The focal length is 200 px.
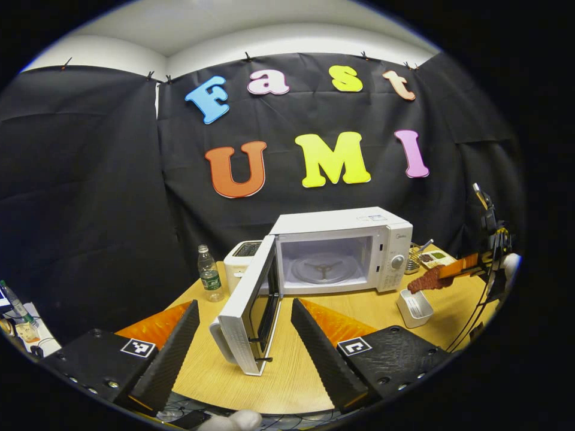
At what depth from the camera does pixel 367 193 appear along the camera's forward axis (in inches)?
34.50

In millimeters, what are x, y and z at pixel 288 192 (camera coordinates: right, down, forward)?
(6, -120, 879)

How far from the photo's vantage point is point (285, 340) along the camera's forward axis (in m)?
0.36

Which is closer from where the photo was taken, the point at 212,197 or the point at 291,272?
the point at 291,272

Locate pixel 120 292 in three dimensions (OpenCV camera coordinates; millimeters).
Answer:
(-711, 399, 537)

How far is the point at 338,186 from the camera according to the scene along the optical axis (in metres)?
0.88

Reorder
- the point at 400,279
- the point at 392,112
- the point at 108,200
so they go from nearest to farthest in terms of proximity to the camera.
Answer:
the point at 400,279 < the point at 108,200 < the point at 392,112

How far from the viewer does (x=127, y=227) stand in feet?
2.00

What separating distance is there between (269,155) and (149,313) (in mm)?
1078

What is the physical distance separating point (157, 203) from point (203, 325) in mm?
677

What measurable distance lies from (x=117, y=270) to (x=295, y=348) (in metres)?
0.78

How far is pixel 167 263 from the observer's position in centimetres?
79.0

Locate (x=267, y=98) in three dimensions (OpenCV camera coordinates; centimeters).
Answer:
(-6.7, -67.3, 80.1)

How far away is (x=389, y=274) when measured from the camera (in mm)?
461

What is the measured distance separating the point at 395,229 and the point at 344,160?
54.5 cm

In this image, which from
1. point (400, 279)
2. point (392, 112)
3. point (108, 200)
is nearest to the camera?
point (400, 279)

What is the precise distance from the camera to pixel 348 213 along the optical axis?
2.096ft

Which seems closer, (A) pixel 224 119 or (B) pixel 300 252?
(B) pixel 300 252

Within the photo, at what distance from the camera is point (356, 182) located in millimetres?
878

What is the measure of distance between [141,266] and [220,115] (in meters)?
0.93

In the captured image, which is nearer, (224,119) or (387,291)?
(387,291)

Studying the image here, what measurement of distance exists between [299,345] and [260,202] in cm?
69.2

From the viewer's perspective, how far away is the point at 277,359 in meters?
0.30
